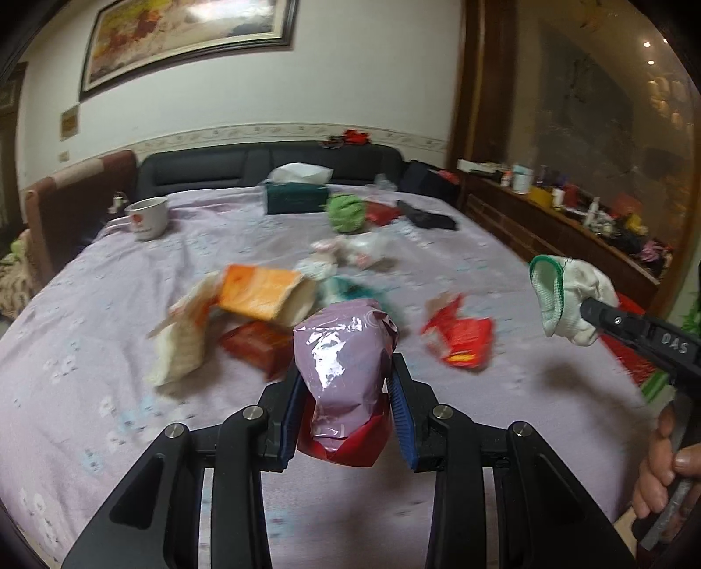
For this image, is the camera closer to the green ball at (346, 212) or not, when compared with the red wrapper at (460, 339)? no
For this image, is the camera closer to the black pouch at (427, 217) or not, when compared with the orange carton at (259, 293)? no
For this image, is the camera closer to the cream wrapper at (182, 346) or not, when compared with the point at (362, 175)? yes
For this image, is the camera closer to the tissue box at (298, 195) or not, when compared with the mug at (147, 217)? no
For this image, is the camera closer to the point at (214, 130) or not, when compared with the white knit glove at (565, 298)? no
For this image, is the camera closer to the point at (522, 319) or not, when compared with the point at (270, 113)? yes
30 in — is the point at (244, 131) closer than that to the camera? no
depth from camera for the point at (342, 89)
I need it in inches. Measured from the camera, the point at (342, 89) is 55.9 in away.
